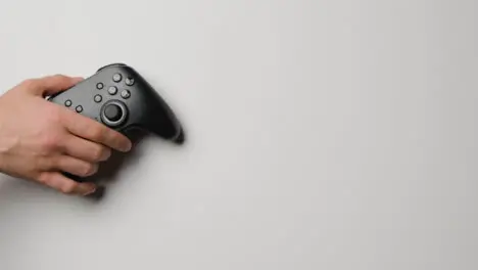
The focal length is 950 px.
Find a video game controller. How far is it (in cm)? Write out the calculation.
Position in the image: (122, 102)
Edge pixels: (52, 95), (182, 128)
Size in the image = sqrt((182 - 52)^2 + (128 - 95)^2) = 134 px
Actual size: about 12.5 cm
Depth = focal length * actual size / size in the image = 950 * 12.5 / 134 = 88.6 cm
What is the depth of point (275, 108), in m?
0.912
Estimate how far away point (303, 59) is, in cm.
91.3
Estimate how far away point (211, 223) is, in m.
0.912
